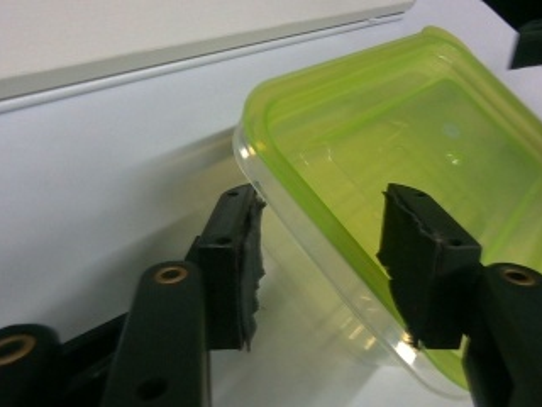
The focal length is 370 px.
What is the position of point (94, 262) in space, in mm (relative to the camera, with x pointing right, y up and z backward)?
(-55, -18, -117)

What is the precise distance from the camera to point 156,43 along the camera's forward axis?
15.7 cm

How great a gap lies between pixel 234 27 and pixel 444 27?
0.773ft

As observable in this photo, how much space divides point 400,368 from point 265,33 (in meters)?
0.172

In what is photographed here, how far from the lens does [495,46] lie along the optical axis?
34.4cm

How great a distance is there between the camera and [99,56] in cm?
14.2

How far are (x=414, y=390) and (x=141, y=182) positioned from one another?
0.418 feet

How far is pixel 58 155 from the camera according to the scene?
0.428 feet

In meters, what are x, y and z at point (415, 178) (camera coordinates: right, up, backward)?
(0.075, 0.013, -0.187)

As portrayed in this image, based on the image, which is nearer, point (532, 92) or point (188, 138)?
point (188, 138)

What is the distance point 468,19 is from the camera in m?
0.357

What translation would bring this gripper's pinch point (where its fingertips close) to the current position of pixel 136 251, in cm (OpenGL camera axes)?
(-6.0, -1.0, -1.2)

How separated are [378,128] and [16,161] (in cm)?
15.5

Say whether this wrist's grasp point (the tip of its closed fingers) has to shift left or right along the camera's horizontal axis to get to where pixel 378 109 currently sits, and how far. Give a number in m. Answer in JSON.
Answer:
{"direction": "right", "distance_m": 0.041}

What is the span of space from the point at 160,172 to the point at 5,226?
5.1 cm

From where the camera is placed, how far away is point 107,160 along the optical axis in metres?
0.137

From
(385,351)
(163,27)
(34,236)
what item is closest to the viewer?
(34,236)

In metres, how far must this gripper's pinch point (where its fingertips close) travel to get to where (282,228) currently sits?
0.037

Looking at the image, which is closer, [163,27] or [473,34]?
[163,27]

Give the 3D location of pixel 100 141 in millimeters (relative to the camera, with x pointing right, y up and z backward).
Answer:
(-63, 23, -139)

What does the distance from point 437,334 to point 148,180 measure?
0.109 metres

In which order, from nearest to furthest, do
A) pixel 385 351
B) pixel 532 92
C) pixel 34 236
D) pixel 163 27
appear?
1. pixel 34 236
2. pixel 385 351
3. pixel 163 27
4. pixel 532 92

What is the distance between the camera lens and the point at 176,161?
14.7 centimetres

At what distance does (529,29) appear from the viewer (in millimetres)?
187

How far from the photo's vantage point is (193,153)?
15.2 cm

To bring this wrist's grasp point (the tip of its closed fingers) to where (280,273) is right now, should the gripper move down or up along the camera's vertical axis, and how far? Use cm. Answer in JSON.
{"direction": "down", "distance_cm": 2.0}

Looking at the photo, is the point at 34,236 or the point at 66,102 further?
the point at 66,102
